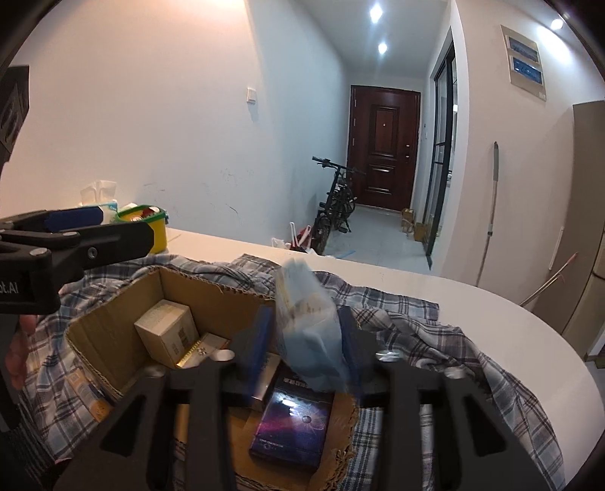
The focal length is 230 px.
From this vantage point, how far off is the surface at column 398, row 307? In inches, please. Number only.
13
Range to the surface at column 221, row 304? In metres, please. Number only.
0.20
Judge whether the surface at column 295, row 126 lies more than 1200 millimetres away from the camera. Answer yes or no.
Yes
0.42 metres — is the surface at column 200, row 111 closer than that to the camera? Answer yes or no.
No
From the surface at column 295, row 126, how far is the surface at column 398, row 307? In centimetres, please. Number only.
182
